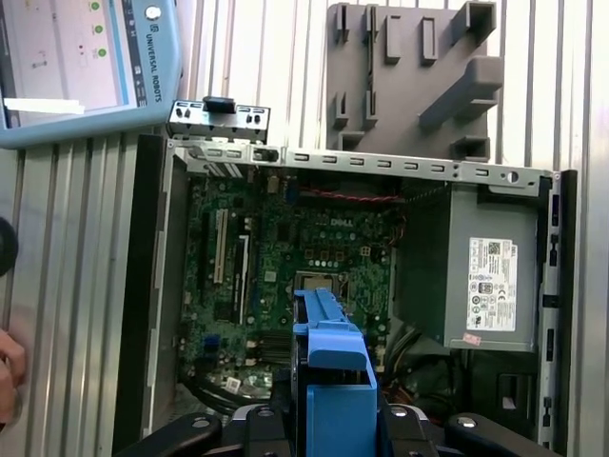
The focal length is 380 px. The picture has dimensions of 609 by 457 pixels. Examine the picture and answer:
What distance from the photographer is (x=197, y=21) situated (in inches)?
18.51

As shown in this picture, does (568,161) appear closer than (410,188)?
No

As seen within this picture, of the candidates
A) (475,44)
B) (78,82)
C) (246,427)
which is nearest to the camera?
(246,427)

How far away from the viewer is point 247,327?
17.34 inches

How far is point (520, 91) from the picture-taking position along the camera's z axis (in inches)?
19.40

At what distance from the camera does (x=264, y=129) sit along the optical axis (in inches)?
13.16

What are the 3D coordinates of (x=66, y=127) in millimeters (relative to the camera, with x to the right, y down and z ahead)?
(-274, -122, 428)

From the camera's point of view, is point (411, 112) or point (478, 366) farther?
point (411, 112)

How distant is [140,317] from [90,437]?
0.902 ft

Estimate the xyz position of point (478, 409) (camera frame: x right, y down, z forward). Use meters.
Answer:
(0.202, 0.205, 0.433)

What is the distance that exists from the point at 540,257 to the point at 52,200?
20.76 inches

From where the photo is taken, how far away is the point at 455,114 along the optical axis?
0.432 m

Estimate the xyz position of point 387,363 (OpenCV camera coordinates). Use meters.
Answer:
(0.098, 0.153, 0.443)

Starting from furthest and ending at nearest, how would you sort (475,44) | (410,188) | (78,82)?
1. (475,44)
2. (78,82)
3. (410,188)

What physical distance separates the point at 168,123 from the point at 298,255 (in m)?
0.204

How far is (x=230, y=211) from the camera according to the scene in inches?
17.49

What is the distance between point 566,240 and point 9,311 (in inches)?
23.33

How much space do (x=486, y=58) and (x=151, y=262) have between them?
0.339 metres

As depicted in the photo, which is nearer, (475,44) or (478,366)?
(478,366)

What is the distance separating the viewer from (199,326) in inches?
17.21

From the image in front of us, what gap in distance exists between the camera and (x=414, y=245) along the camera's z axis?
0.406m

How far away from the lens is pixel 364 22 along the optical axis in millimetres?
470

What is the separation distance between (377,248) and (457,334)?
0.162 m
